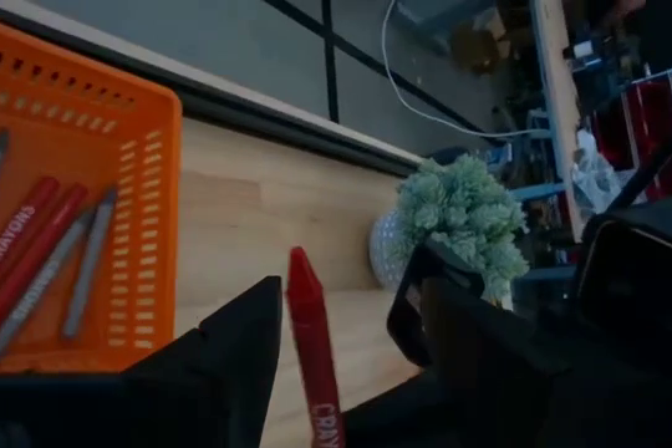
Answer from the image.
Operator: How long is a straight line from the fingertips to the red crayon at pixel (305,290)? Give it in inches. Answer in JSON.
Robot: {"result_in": 1.5}
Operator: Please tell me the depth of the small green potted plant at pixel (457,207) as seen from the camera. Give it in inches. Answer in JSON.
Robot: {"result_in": 13.8}
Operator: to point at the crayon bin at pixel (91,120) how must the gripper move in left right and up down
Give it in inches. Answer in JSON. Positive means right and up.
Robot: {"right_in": -5.4, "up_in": 1.4}
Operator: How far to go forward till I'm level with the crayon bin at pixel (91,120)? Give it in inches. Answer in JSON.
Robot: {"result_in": 5.2}
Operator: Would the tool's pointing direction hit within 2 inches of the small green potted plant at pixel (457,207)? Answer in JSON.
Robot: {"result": false}
